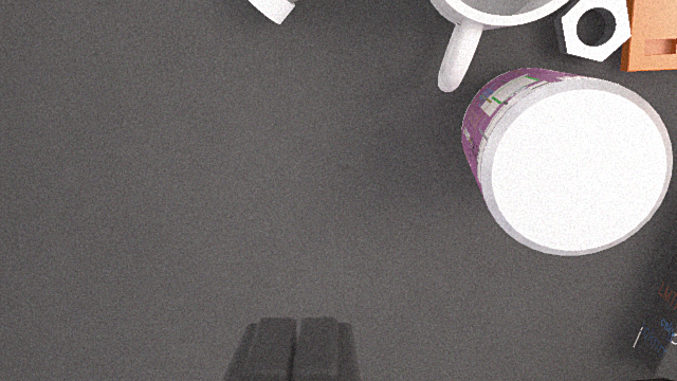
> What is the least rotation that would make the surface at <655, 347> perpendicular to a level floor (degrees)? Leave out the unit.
0
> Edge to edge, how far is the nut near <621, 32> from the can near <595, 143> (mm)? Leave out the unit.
11
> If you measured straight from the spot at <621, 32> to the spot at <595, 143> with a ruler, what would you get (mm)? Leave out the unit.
109
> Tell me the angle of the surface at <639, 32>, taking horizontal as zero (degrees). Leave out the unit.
0
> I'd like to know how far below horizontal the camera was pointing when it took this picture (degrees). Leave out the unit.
73
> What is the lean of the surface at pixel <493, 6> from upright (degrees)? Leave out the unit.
90
